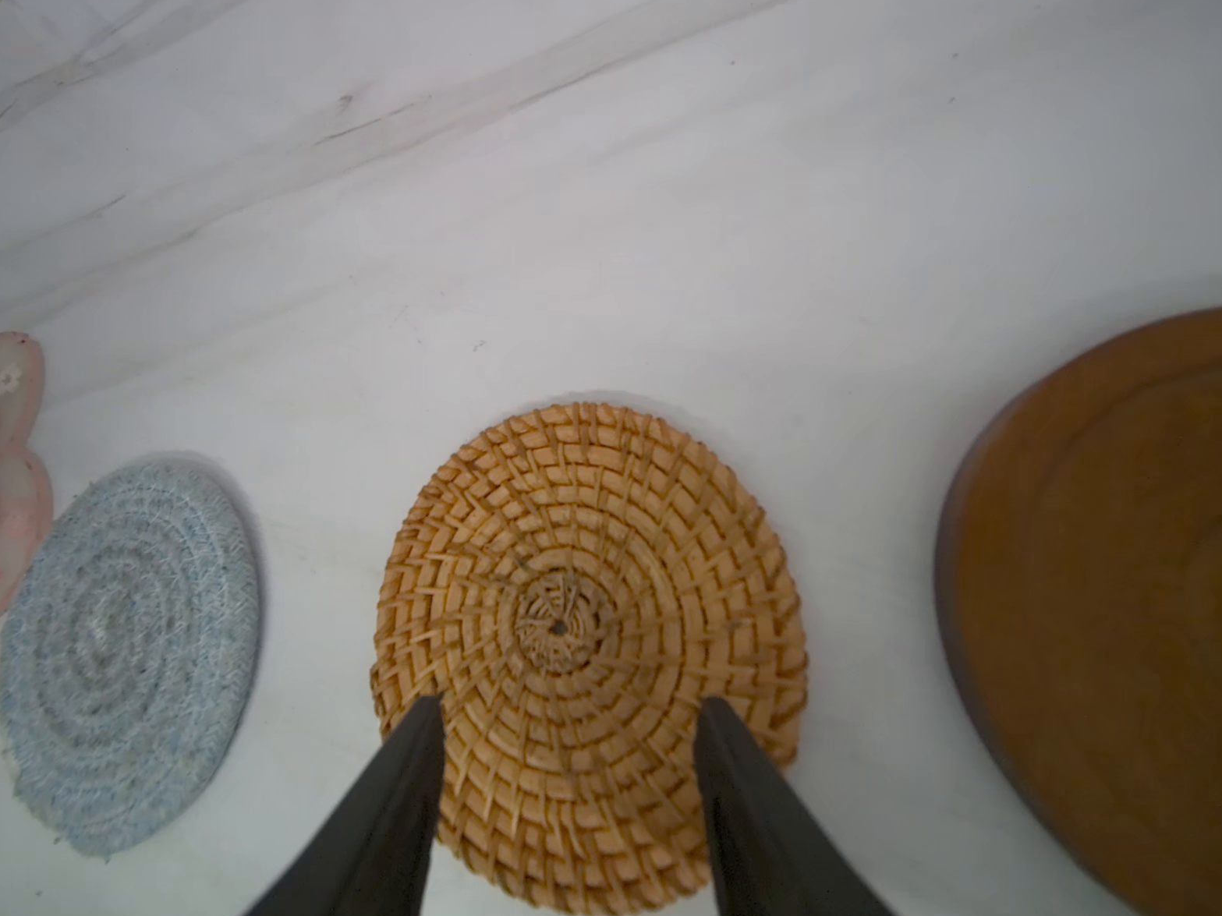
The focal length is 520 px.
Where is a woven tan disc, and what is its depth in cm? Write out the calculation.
Location: (593, 596)
Edge pixels: (452, 849), (719, 462)
Size in pixels = √((719 − 452)² + (849 − 462)²) = 470 px
Real size ≈ 10.4 cm
Distance = focal length × real size / size in pixels = 520 × 10.4 / 470 = 11.5 cm
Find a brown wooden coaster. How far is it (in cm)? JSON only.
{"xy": [1133, 580], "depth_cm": 9.6}
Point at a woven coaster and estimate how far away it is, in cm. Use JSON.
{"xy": [129, 631], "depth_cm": 16.3}
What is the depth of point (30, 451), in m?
0.205
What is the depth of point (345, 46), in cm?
21.1
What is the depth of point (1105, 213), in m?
0.118
